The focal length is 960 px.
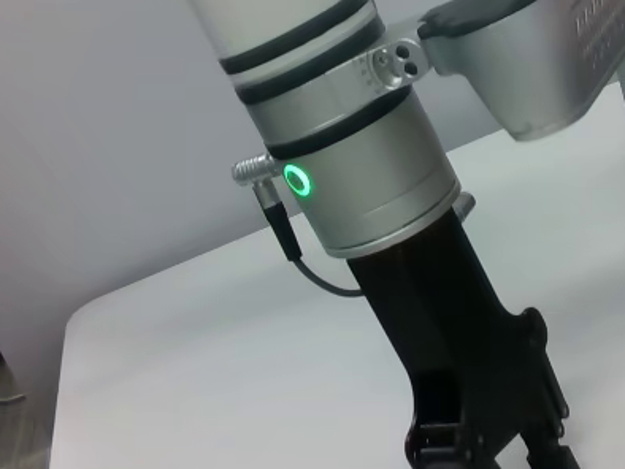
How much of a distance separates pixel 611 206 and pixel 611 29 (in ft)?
1.011

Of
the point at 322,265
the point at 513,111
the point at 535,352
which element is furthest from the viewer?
the point at 322,265

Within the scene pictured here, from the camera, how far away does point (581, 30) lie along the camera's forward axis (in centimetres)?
30.3

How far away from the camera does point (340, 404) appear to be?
0.534 meters

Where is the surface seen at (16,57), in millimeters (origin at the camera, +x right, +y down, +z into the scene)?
(-222, -133, 730)

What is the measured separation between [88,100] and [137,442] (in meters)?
0.294

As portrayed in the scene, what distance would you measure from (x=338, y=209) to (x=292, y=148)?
27 millimetres

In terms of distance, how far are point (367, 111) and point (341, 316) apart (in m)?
0.304

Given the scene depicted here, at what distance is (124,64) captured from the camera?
2.449 ft

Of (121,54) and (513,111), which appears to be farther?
(121,54)

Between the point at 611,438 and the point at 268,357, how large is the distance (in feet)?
0.769

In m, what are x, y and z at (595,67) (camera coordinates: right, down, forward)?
(0.093, -0.055, 0.311)

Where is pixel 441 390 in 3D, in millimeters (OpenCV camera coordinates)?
(49, 59, 364)

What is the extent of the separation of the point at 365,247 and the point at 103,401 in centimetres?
34.4

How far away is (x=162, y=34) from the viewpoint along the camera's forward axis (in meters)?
0.745

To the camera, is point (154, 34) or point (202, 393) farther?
point (154, 34)

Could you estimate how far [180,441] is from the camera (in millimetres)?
561

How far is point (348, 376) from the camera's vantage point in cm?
55.6

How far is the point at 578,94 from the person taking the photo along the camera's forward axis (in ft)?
0.989

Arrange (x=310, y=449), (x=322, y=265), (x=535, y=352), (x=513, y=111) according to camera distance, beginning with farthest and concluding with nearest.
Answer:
(x=322, y=265) → (x=310, y=449) → (x=535, y=352) → (x=513, y=111)

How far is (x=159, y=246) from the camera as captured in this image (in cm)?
80.0

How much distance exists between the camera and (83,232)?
0.783 m

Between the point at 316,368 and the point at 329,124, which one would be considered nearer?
the point at 329,124
